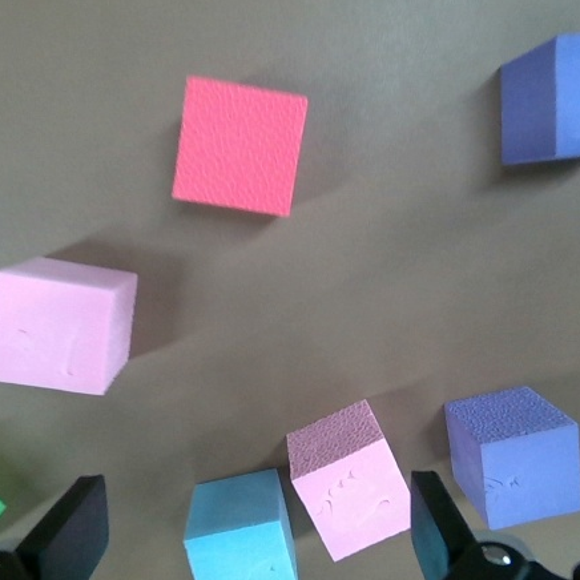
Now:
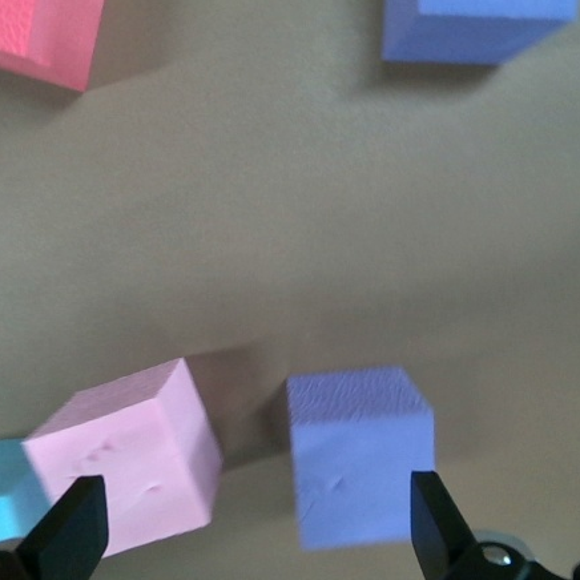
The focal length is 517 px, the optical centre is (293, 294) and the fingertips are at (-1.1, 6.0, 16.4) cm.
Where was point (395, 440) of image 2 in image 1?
[551, 447]
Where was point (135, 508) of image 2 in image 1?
[371, 517]
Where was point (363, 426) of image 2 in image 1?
[528, 439]
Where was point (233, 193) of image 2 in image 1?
[395, 274]
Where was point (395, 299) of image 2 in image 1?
[519, 336]
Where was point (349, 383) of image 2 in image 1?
[497, 404]
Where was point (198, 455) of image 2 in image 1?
[401, 472]
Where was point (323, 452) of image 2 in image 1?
[501, 461]
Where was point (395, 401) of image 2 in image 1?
[543, 416]
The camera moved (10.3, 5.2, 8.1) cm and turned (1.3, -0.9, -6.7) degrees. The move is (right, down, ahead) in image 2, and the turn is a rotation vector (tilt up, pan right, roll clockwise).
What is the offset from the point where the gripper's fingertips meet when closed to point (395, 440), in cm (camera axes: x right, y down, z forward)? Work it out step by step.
Same point in image 1: (551, 447)
Lens distortion: small
With the camera's turn undone = (551, 447) rotated by (-1.3, 0.9, 6.7) degrees = (543, 491)
Parallax in x = 543 − 395 = 148 px
Pixels from centre = 543 − 293 = 250 px
Depth = (focal length × move right − pixels from centre × move ahead) ÷ parallax = (517 × 10.3 − 250 × 8.1) ÷ 148 = (5325.1 − 2025) ÷ 148 = 3300.1 ÷ 148 = 22.3 cm
Right of the camera = (x − centre x) × depth ÷ focal length = (395 − 293) × 22.3 ÷ 517 = 4.4 cm
Down from the camera = (y − centre y) × depth ÷ focal length = (440 − 294) × 22.3 ÷ 517 = 6.3 cm
Offset = (right, down, depth) − fingertips = (4.4, 6.3, 22.3) − (-1.1, 6.0, 16.4) = (5.5, 0.3, 5.9) cm
Between the fingers? no
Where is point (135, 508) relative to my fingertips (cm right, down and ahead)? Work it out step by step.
Same point in image 1: (371, 517)
Lens distortion: small
With the camera's turn undone = (371, 517) rotated by (-1.3, 0.9, 6.7) degrees = (353, 540)
Parallax in x = 353 − 135 = 218 px
Pixels from centre = 353 − 293 = 60 px
Depth = (focal length × move right − pixels from centre × move ahead) ÷ parallax = (517 × 10.3 − 60 × 8.1) ÷ 218 = (5325.1 − 486) ÷ 218 = 4839.1 ÷ 218 = 22.2 cm
Right of the camera ≈ -6.9 cm
Down from the camera ≈ 9.3 cm
Offset = (right, down, depth) − fingertips = (-6.9, 9.3, 22.2) − (-1.1, 6.0, 16.4) = (-5.8, 3.3, 5.8) cm
Between the fingers? no
